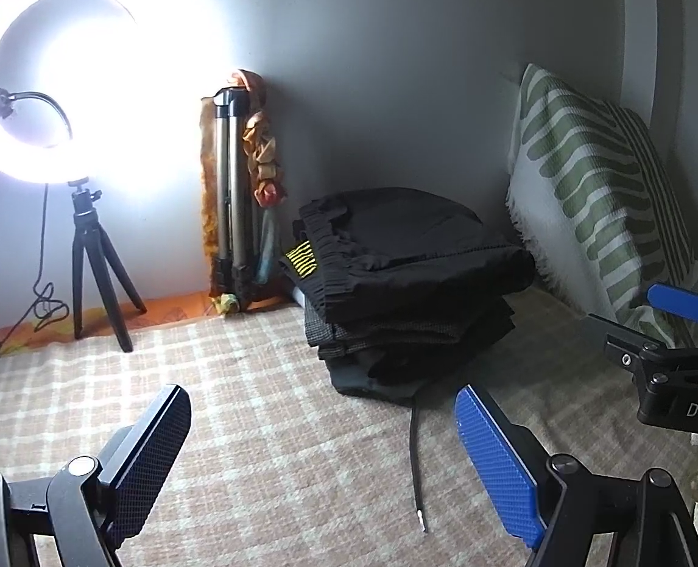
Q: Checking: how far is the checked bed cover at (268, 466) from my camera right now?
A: Depth: 30.0 cm.
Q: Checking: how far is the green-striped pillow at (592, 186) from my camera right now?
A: Depth: 47.8 cm.
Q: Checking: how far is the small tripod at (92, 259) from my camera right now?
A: Depth: 36.4 cm.
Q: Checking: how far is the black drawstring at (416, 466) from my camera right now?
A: Depth: 31.3 cm.
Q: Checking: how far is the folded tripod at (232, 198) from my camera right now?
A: Depth: 43.2 cm.
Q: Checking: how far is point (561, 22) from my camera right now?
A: Depth: 53.6 cm.
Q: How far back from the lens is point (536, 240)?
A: I'd say 58.6 cm.
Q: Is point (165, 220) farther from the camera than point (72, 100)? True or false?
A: True
